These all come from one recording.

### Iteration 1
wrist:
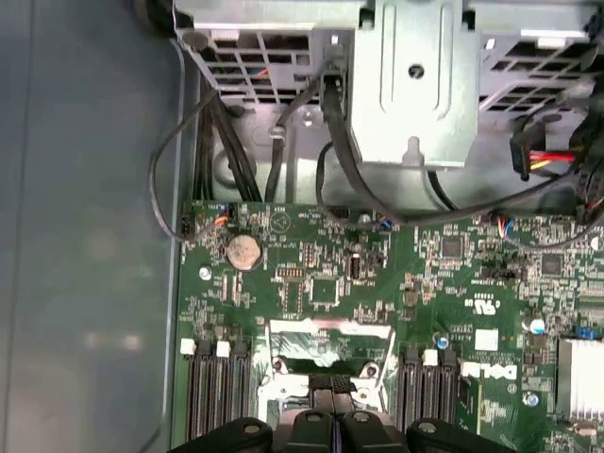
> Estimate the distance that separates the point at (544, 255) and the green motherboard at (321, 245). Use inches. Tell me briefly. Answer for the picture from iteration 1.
5.2 in or so.

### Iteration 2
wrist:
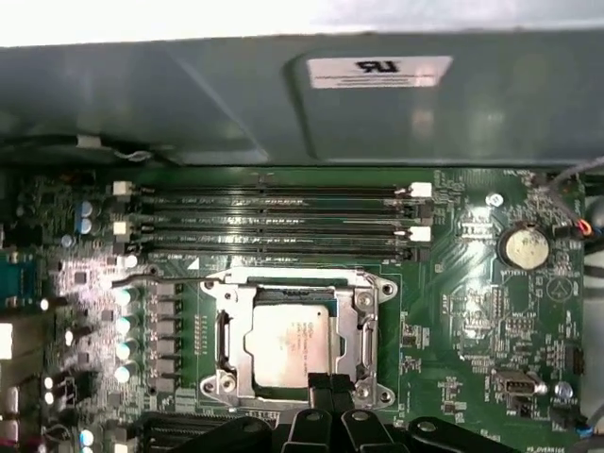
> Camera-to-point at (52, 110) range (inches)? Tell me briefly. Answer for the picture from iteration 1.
Around 4.7 in.
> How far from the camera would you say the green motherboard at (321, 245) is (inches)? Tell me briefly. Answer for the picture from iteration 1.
I'd estimate 8.8 in.
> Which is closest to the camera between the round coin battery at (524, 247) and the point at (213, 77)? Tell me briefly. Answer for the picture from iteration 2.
The point at (213, 77) is nearer.
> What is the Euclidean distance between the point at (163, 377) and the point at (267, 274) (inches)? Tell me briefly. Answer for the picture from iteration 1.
~3.3 in
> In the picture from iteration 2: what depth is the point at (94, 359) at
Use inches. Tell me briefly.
Somewhere near 8.2 in.
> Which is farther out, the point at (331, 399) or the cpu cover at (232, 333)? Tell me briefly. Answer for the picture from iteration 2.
I think the cpu cover at (232, 333).
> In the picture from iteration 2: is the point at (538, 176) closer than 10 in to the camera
yep
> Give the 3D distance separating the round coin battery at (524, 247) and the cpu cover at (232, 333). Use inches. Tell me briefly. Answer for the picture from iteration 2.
Estimated: 5.9 in.
